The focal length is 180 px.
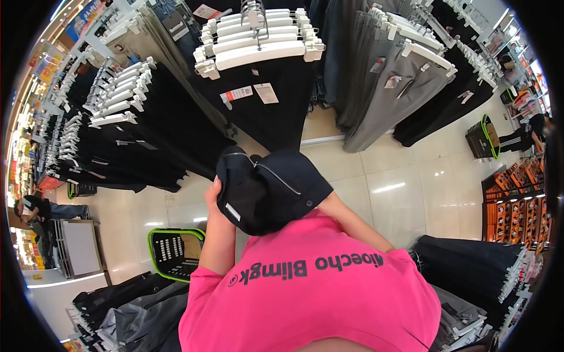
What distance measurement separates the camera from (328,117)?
146.2 centimetres

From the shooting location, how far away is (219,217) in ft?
0.99

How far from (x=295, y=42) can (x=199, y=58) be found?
22.3cm

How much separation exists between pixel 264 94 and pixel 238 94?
86 millimetres

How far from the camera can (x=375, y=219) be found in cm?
137.0

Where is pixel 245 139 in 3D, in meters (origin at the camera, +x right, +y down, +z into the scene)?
(-0.339, -0.303, 1.594)

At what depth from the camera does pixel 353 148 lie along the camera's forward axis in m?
1.28

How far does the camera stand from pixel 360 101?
0.82 m

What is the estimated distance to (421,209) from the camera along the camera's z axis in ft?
4.59

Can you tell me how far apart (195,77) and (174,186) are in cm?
142.5

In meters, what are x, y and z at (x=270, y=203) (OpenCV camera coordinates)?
(-0.026, 0.063, 0.375)

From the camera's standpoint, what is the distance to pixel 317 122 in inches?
60.12

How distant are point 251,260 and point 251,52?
0.40 m

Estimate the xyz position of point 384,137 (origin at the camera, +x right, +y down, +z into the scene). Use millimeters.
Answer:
(930, -325, 1450)

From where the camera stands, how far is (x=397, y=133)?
1.41 metres

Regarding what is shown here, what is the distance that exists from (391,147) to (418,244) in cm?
97.3

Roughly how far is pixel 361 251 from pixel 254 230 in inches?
8.13

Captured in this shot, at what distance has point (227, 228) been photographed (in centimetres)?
31.6
